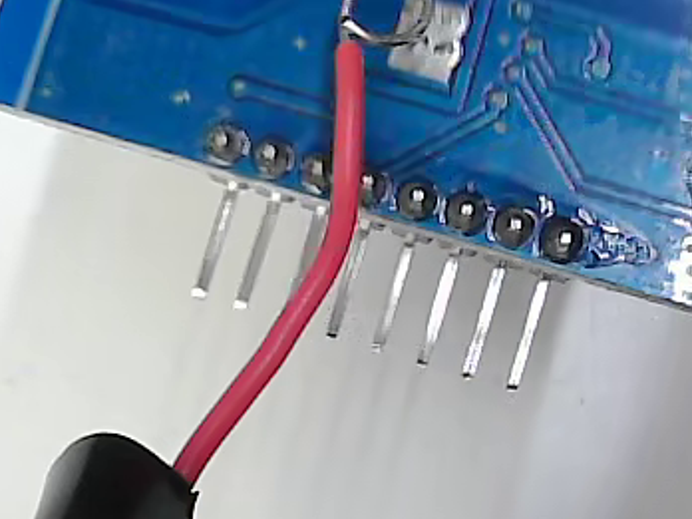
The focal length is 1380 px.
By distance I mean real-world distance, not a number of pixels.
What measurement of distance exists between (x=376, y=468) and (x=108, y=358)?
4.8 centimetres

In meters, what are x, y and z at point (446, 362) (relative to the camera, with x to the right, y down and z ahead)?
(0.016, 0.017, 0.222)

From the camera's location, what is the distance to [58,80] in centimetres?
15.2

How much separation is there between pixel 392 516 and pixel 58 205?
0.077m

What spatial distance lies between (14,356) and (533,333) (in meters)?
0.087

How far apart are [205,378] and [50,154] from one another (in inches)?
1.86

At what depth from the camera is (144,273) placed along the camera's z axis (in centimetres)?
22.8

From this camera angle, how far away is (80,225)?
23.0 cm

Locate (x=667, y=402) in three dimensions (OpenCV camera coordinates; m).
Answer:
(0.053, 0.024, 0.218)

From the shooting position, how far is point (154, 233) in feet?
0.750

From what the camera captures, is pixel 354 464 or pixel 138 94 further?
pixel 354 464

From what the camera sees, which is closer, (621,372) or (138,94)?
(138,94)

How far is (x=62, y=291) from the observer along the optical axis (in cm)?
22.9

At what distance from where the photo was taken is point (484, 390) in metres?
0.221

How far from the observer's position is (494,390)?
8.69 inches

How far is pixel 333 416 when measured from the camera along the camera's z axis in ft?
0.730

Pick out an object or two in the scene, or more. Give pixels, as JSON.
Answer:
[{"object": "ring", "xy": [392, 4]}]
